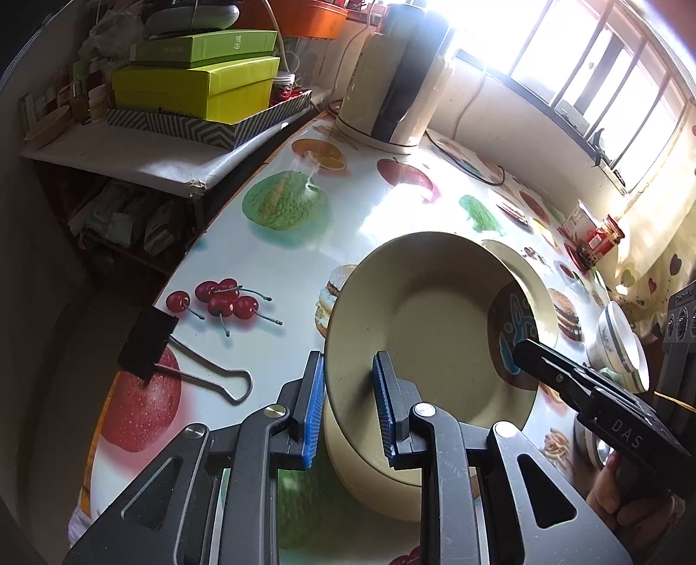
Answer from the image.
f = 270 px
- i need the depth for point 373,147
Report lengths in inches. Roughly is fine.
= 14
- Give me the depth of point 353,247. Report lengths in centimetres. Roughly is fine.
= 23
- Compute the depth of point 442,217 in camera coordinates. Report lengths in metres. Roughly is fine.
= 0.30
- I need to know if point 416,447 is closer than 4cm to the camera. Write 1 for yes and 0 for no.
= 0
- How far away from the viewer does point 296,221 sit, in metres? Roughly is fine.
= 0.23
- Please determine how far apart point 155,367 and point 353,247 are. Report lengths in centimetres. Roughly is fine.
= 18
